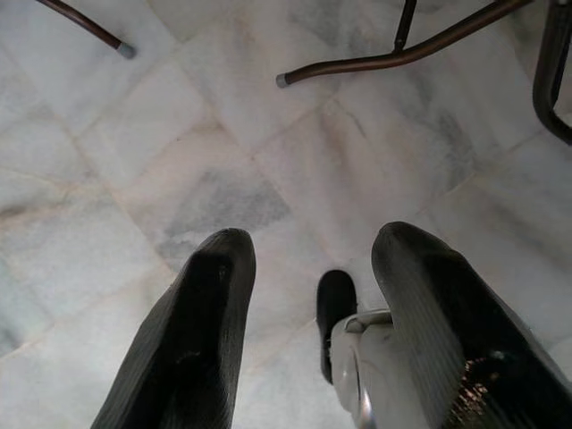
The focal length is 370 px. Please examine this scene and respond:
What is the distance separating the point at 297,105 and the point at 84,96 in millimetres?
436

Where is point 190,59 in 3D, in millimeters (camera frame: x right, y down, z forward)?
(-202, -318, 738)

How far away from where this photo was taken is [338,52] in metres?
0.73

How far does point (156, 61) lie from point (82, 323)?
1.760 ft

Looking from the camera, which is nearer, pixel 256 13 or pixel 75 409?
pixel 75 409

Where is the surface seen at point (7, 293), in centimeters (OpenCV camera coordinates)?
(-53.9, 15.0, 69.0)

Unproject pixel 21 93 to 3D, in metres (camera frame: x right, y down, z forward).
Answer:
(-0.556, -0.253, 0.749)

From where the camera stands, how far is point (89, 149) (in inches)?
28.33

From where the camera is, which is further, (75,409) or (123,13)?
(123,13)

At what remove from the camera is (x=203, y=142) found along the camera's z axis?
2.335 ft

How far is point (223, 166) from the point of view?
0.70 m

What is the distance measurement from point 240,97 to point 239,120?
0.154 ft

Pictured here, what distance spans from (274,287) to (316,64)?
0.41 meters

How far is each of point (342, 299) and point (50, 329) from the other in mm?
549

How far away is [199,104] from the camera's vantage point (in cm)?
72.3

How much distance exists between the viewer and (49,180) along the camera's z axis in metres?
0.71

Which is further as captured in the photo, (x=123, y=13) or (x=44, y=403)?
(x=123, y=13)

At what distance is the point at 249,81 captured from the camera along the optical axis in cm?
72.7

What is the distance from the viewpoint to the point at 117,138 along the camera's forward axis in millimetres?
720

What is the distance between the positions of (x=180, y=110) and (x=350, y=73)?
1.145ft

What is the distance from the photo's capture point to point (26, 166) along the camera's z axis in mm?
721
